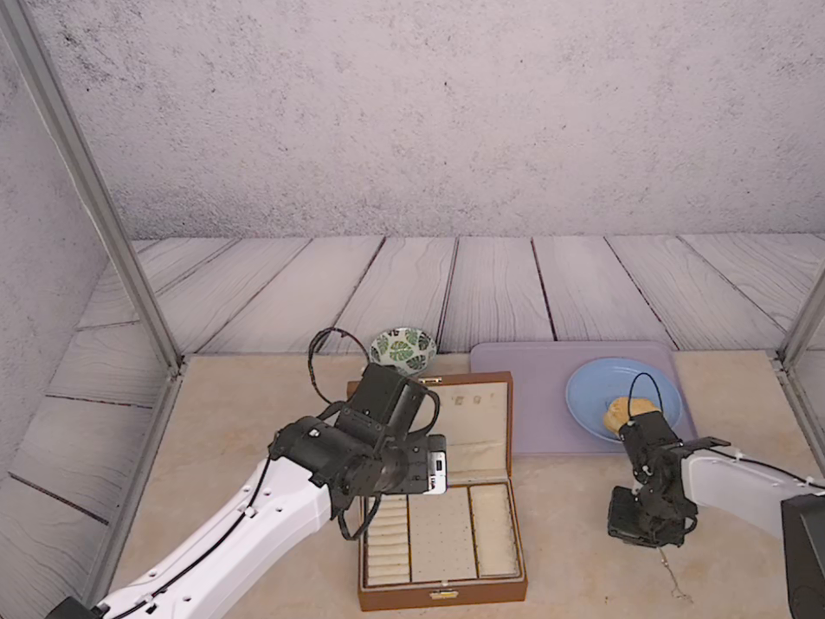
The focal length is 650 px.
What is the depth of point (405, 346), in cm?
122.0
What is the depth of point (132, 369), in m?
1.124
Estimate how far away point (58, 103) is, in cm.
88.5
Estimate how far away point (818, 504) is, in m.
0.531
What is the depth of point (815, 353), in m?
1.211
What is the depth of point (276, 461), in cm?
54.5
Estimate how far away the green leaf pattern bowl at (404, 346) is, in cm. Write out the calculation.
Real span ≈ 11.7 cm
Edge pixels: (374, 334), (433, 358)
Span in pixels = √((433 - 374)² + (358 - 334)²) = 64 px
Depth = focal length · real span / span in pixels = 650 · 11.7 / 64 = 118.8 cm
